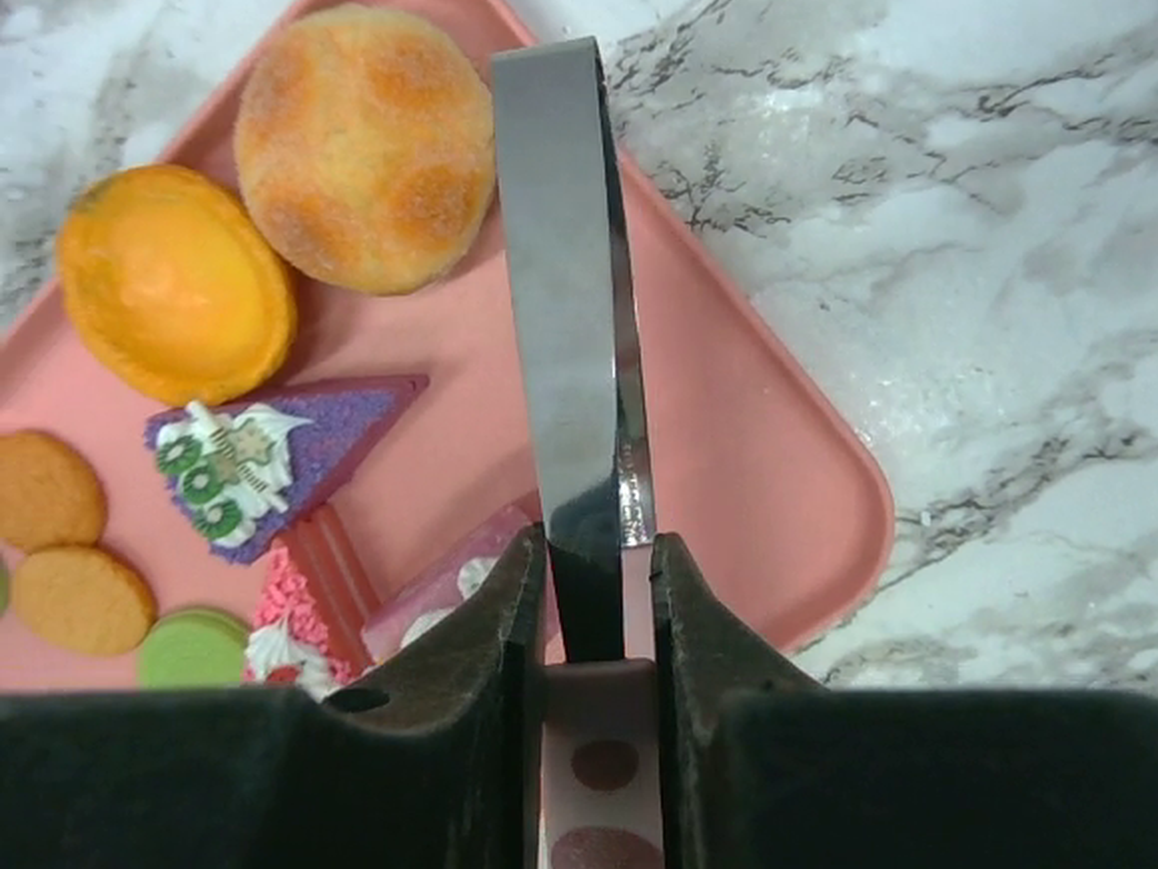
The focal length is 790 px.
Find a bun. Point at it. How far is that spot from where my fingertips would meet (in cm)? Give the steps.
Where the fingertips would meet: at (614, 550), depth: about 14.9 cm
Bun: at (366, 160), depth: about 18.0 cm
Ahead = object depth - fingertip depth = 18.0 - 14.9 = 3.1 cm
Right of the fingertips: about -5.9 cm
Down from the fingertips: about -8.6 cm
Straight-line distance = sqrt(ahead^2 + right^2 + down^2) = sqrt(3.1^2 + (-5.9)^2 + (-8.6)^2) = 10.9 cm
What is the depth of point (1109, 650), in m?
0.241
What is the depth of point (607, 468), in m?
0.127
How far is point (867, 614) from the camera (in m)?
0.244
